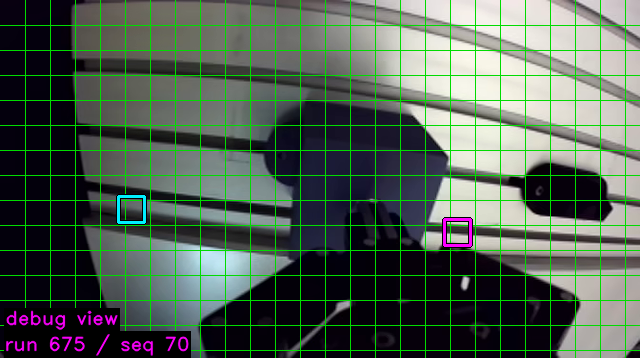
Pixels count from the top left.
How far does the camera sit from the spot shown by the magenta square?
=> Around 28.8 cm
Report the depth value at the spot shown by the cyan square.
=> Around 27.3 cm
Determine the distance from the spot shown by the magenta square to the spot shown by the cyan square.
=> Around 27.1 cm
